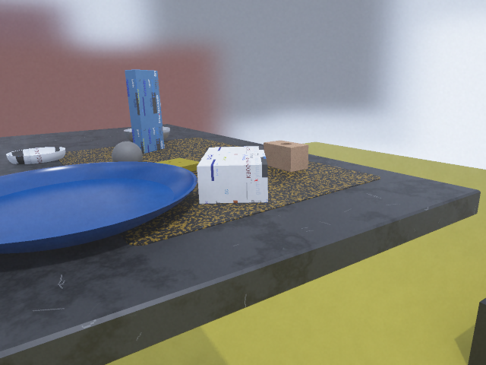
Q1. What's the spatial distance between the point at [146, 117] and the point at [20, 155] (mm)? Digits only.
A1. 240

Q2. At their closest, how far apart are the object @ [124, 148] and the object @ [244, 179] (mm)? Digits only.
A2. 116

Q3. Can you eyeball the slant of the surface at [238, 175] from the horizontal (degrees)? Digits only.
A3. 90

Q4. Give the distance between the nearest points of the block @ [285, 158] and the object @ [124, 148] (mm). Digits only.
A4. 180

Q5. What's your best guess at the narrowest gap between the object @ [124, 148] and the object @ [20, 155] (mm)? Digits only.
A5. 160

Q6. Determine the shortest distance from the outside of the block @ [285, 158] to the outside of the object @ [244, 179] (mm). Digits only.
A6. 43

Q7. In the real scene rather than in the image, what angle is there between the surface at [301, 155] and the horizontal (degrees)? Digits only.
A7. 90

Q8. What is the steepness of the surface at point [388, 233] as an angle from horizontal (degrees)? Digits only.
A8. 90

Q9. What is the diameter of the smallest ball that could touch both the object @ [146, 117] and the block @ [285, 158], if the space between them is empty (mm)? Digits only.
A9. 248

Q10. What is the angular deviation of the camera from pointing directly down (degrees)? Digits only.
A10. 75

